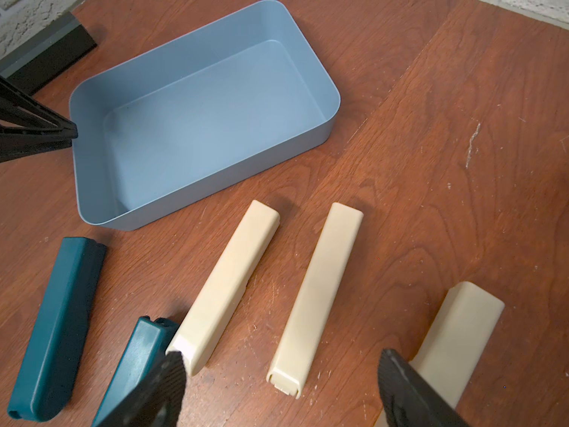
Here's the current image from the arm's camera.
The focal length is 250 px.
Q: Would you say the blue tray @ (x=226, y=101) is less than 22 cm from the gripper's fingertips?
1. Yes
2. No
A: 2. No
